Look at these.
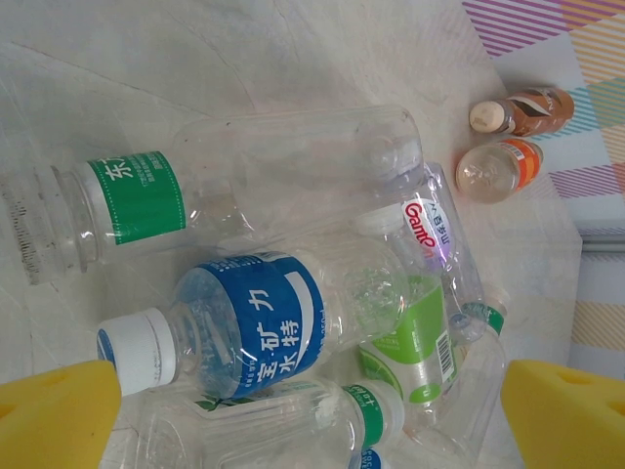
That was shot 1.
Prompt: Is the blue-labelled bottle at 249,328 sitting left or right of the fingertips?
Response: Left.

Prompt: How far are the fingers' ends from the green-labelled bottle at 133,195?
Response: Around 9.3 cm.

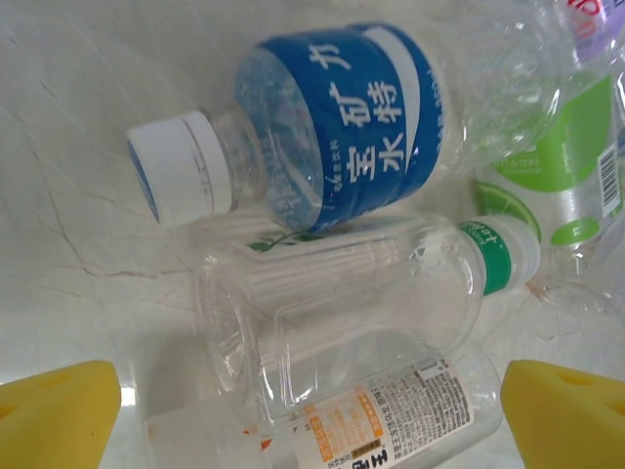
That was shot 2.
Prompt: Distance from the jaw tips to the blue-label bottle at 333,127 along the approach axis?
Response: Around 3.4 cm.

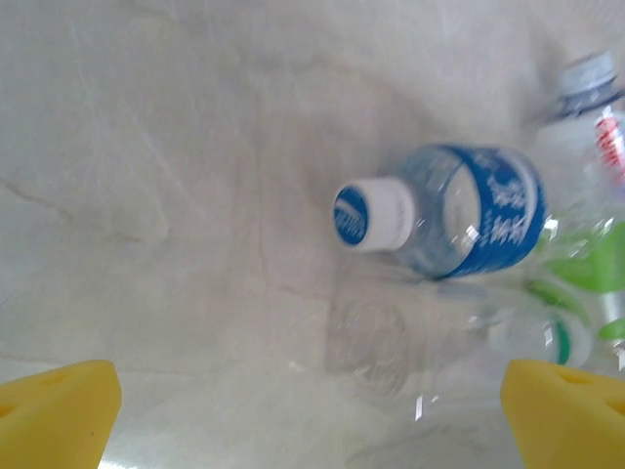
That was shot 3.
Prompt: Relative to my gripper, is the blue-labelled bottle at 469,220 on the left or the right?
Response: Right.

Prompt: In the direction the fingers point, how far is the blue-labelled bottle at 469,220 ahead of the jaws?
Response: Around 7.3 cm.

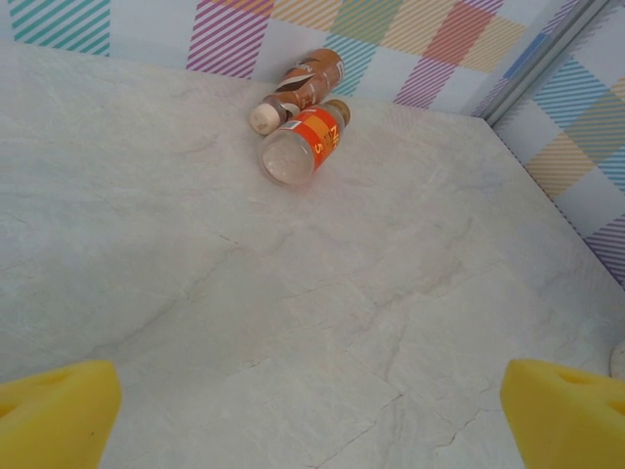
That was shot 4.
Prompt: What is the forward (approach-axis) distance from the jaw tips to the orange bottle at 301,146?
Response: Around 30.2 cm.

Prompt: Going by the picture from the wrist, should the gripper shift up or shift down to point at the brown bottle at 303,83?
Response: Up.

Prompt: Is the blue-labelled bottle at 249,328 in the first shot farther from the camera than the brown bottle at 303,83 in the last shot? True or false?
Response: False.

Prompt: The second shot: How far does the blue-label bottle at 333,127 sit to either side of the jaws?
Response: 0.6 cm right.

